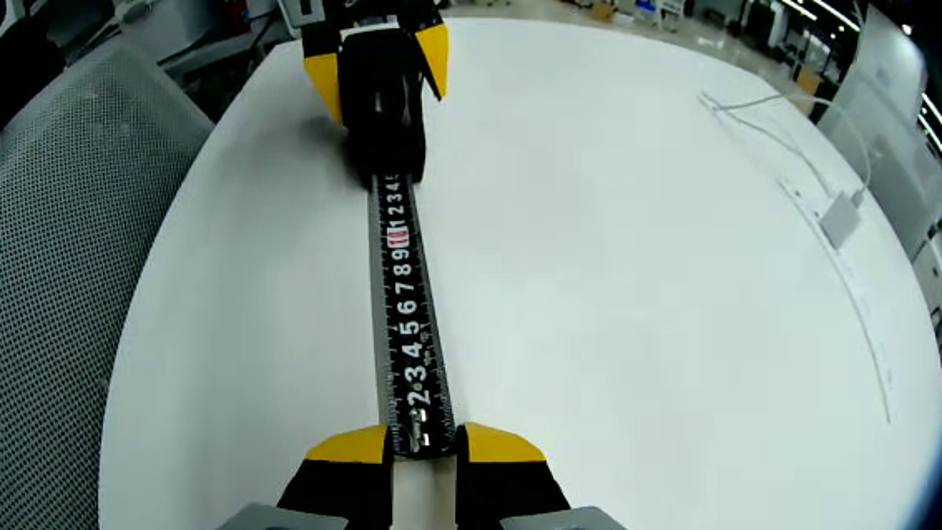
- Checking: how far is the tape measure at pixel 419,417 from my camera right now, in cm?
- The depth is 11.7 cm.
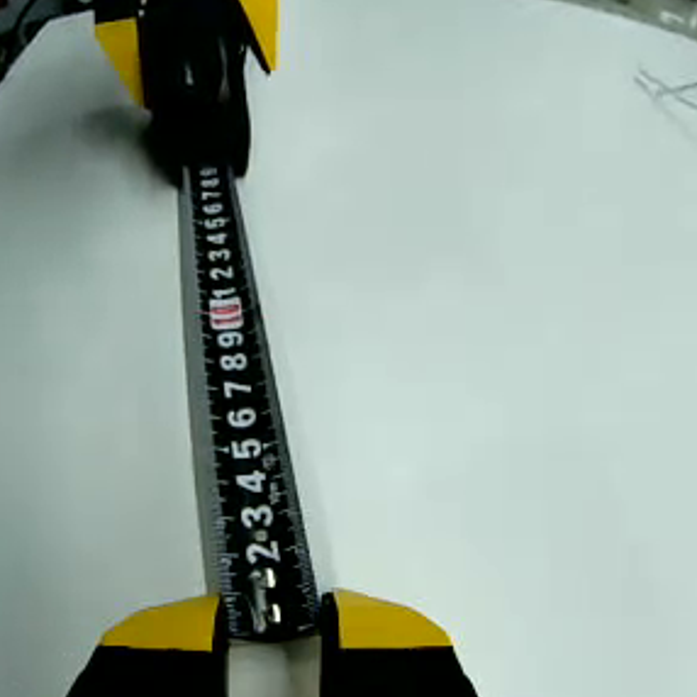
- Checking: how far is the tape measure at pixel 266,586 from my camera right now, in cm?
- The depth is 11.7 cm.
